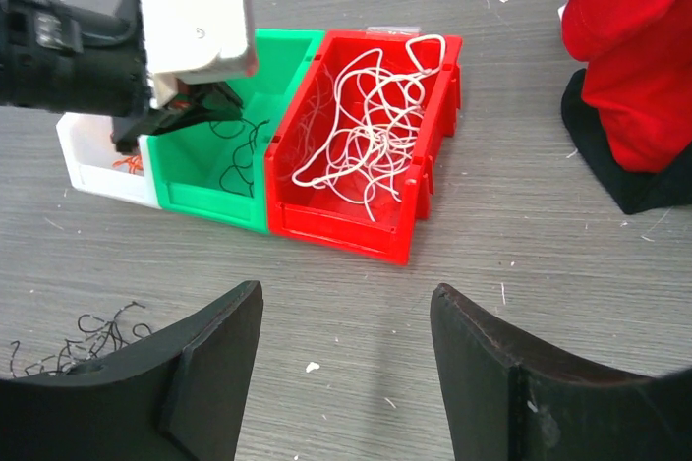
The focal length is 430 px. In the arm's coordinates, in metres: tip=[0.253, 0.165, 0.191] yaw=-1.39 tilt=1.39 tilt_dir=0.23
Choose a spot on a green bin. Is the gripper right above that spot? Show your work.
Green bin: at (207, 156)
Where the gripper would land: (412, 386)
Error right in the picture: about -0.185 m
Error up in the picture: about 0.226 m
Picture right, in the arm's axes = (cos(yaw), sin(yaw)) = (cos(-1.39), sin(-1.39)) = (0.180, -0.984)
Picture up, in the arm's axes = (-sin(yaw), cos(yaw)) = (0.984, 0.180)
Move = error right * picture right + error up * picture up = -0.185 * (0.180, -0.984) + 0.226 * (0.984, 0.180) = (0.189, 0.223) m
Goal = tip + move = (0.253, 0.165) + (0.189, 0.223) = (0.442, 0.388) m
Length of the move = sqrt(0.189^2 + 0.223^2) = 0.292 m
Lined up (within 0.02 m)? 0.292 >= 0.02, so no
